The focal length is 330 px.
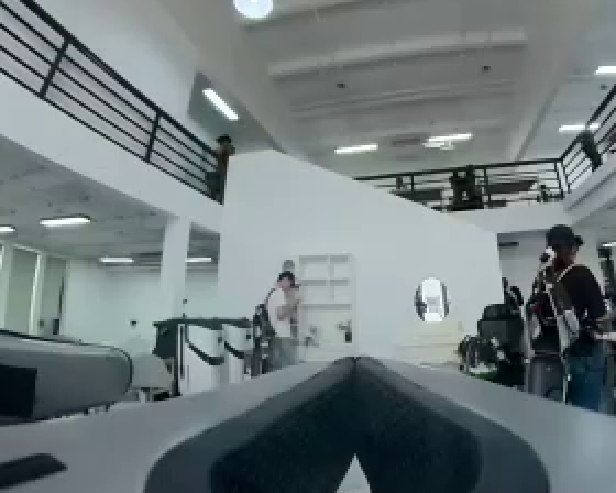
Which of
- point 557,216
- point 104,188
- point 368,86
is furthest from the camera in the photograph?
point 368,86

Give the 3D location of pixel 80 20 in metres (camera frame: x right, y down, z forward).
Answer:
(-2.434, -2.180, 2.703)

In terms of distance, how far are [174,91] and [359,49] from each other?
335.9 centimetres

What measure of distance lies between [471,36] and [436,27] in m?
0.70

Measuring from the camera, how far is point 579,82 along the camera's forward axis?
4850 millimetres

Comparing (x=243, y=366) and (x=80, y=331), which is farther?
(x=80, y=331)

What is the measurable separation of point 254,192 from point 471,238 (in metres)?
2.96

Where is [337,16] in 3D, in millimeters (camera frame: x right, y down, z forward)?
(391, -3804, 4767)

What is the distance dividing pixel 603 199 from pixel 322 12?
512.5 cm

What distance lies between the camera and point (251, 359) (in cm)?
342.4

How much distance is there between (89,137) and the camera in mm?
2918

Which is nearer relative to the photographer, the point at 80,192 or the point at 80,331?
the point at 80,192

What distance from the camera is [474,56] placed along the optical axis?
16.840 feet

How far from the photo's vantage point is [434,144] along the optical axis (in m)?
7.51

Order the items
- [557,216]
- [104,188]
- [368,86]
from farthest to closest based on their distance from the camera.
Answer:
[368,86]
[557,216]
[104,188]

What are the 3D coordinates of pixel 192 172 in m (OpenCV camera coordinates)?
(-1.718, -1.048, 4.809)

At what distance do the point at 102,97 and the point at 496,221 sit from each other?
556.8 cm

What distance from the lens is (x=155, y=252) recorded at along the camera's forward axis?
6.94 metres

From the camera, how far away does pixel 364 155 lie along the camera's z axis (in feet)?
27.62

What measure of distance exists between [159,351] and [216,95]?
4720mm

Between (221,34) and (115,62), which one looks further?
(221,34)

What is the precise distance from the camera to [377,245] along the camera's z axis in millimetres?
3996

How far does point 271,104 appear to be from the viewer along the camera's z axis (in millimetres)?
6311
